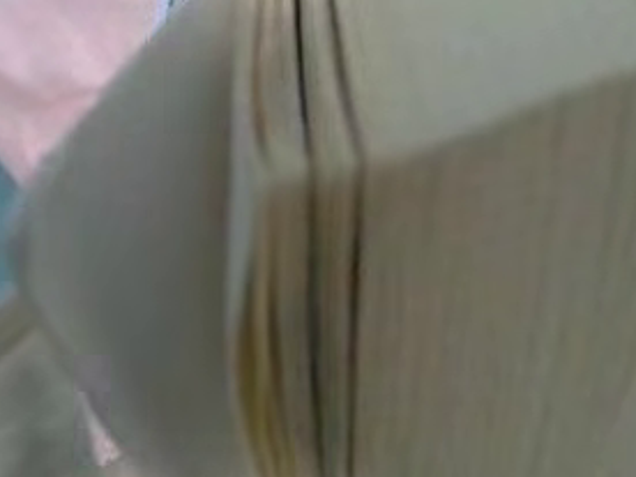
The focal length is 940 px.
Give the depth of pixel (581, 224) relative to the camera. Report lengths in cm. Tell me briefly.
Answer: Pixel (581, 224) lies at roughly 6.1 cm from the camera.
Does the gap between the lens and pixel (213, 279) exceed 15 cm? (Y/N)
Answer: N
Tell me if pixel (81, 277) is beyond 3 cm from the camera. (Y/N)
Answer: Y
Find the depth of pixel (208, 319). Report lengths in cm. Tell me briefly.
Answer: In this image, the depth of pixel (208, 319) is roughly 6.5 cm.
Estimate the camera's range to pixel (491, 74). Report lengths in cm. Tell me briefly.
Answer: The estimated depth of pixel (491, 74) from the camera is 5.8 cm.
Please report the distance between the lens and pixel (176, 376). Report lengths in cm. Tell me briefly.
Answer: Pixel (176, 376) appears at a camera distance of 6.5 cm.
